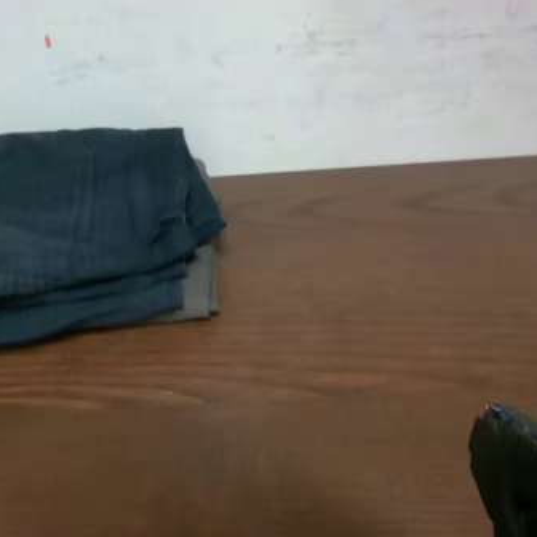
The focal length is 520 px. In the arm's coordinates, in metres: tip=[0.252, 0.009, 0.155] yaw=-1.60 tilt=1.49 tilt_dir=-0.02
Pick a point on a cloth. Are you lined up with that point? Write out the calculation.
Cloth: pixel (58, 219)
Going straight down, the gripper lands: below the image
Gap right in the image ≈ -0.146 m
Gap up in the image ≈ 0.319 m
Image right, in the arm's axes = (cos(yaw), sin(yaw)) = (cos(-1.60), sin(-1.60)) = (-0.029, -1.000)
Image up, in the arm's axes = (-sin(yaw), cos(yaw)) = (1.000, -0.029)
Move = gap right × image right + gap up × image up = -0.146 × (-0.029, -1.000) + 0.319 × (1.000, -0.029) = (0.323, 0.137) m
New position = tip + move = (0.252, 0.009) + (0.323, 0.137) = (0.575, 0.146) m
Length of the move = √(0.323² + 0.137²) = 0.351 m
Lined up (within 0.02 m)? 0.351 ≥ 0.02, so no
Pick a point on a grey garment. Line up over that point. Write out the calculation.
Grey garment: pixel (200, 306)
Going straight down, the gripper lands: below the image
Gap right in the image ≈ -0.027 m
Gap up in the image ≈ 0.245 m
Image right, in the arm's axes = (cos(yaw), sin(yaw)) = (cos(-1.60), sin(-1.60)) = (-0.029, -1.000)
Image up, in the arm's axes = (-sin(yaw), cos(yaw)) = (1.000, -0.029)
Move = gap right × image right + gap up × image up = -0.027 × (-0.029, -1.000) + 0.245 × (1.000, -0.029) = (0.246, 0.020) m
New position = tip + move = (0.252, 0.009) + (0.246, 0.020) = (0.498, 0.029) m
Length of the move = √(0.246² + 0.020²) = 0.247 m
Lined up before the move (within 0.02 m)? 0.247 ≥ 0.02, so no
